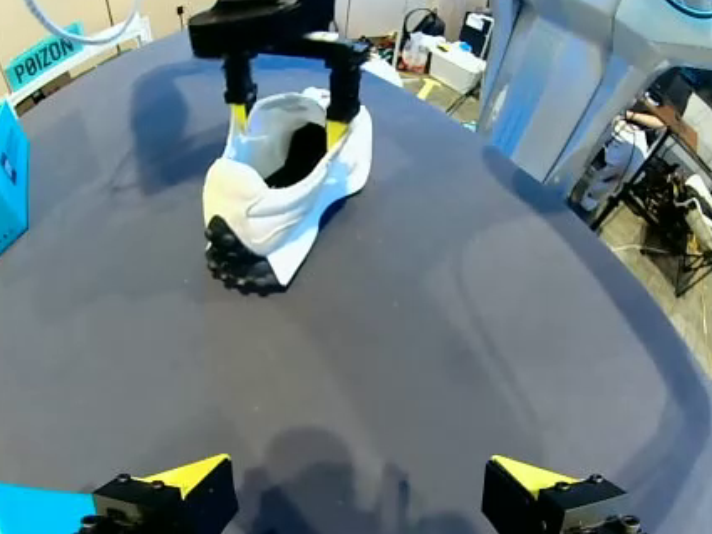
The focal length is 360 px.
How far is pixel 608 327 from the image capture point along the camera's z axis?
332mm

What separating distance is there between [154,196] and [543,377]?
0.482m

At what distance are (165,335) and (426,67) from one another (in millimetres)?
2593

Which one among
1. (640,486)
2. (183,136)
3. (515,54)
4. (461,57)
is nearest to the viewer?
(640,486)

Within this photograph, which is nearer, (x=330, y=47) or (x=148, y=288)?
(x=330, y=47)

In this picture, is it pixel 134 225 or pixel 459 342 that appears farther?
pixel 134 225

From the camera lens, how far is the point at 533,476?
0.080 metres

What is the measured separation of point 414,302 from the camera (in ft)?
1.075

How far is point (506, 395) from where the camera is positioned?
0.920ft

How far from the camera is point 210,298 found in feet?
1.027

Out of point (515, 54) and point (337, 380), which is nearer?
point (337, 380)

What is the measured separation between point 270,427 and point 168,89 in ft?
2.125

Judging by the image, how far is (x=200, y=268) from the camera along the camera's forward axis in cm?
33.1

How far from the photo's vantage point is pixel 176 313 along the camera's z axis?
0.990ft

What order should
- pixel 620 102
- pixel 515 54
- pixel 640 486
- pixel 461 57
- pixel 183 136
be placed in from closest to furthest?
pixel 640 486, pixel 183 136, pixel 620 102, pixel 515 54, pixel 461 57

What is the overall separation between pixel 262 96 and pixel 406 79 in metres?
2.003

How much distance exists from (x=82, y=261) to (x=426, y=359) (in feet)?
1.301

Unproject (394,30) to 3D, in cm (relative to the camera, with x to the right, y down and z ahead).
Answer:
(30.2, -201.3, 248.9)

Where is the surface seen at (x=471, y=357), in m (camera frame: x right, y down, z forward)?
(0.104, 0.079, 0.299)

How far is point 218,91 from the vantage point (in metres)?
0.548

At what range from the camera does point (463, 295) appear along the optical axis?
0.337 m

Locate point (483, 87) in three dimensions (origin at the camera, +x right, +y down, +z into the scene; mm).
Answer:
(328, -492, 818)

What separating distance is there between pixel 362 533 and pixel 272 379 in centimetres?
14.4
